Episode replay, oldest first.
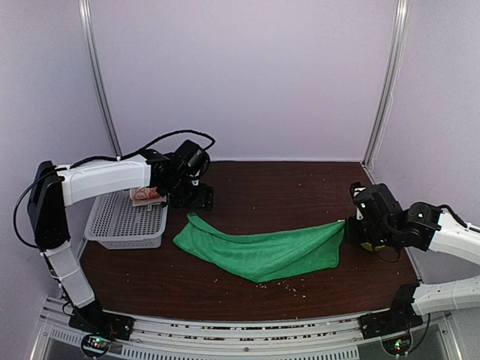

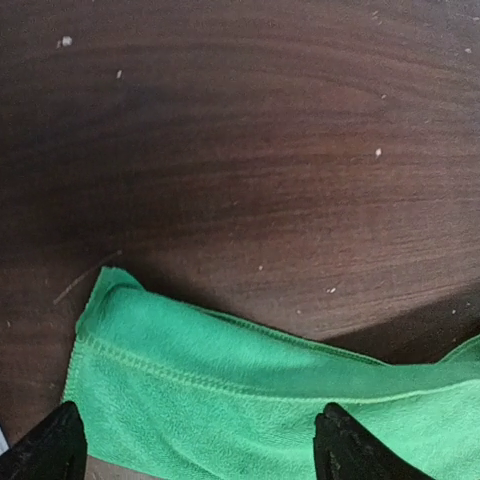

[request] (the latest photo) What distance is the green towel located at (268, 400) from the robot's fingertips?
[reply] 4.2 inches.
